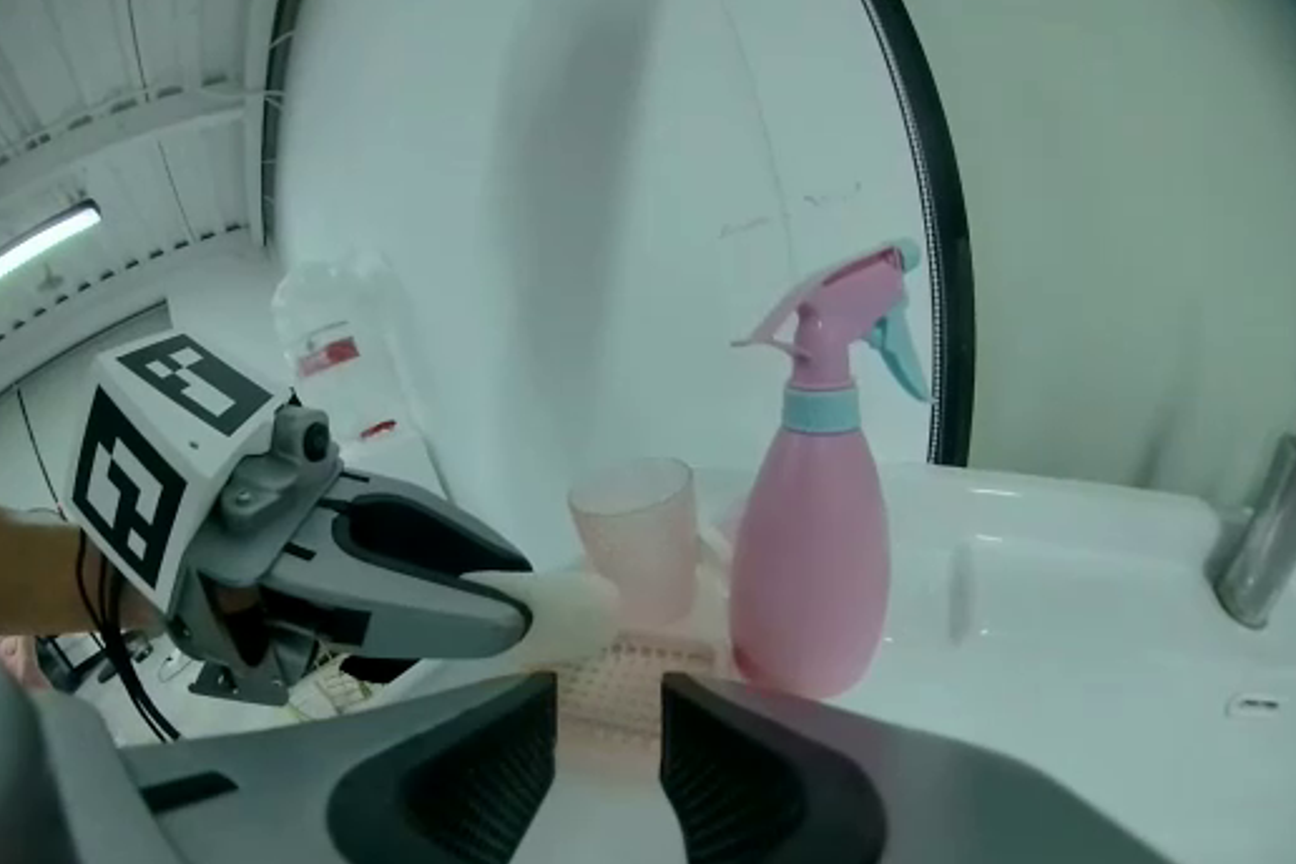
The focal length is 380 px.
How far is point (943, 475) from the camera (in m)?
0.23
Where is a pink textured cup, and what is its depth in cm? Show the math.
Position in the image: (626, 551)
Edges: (587, 547), (697, 538)
Size in pixels = sqrt((697 - 587)^2 + (547 - 538)^2) = 110 px
Real size: about 6.7 cm
Distance from the camera = focal length * real size / size in pixels = 380 * 6.7 / 110 = 23.1 cm
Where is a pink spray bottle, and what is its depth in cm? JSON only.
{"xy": [810, 586], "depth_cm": 14.3}
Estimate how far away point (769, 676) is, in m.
0.17
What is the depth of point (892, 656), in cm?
17.6
